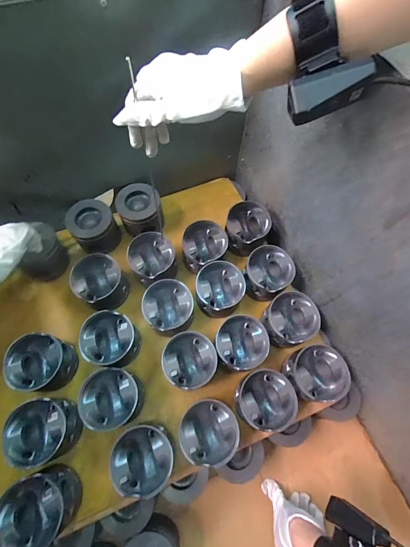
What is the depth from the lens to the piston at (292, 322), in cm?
51.2
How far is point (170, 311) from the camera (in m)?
0.486
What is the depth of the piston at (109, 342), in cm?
49.4
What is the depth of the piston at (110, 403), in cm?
45.8
